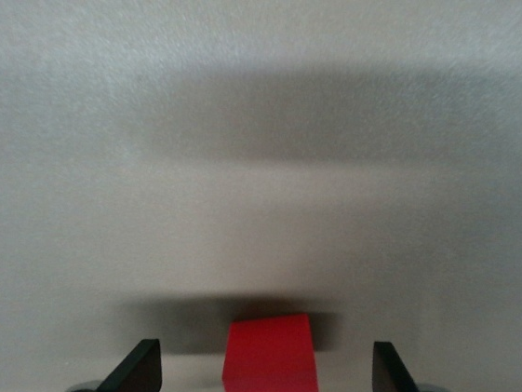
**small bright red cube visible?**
yes

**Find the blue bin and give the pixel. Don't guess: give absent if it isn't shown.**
absent

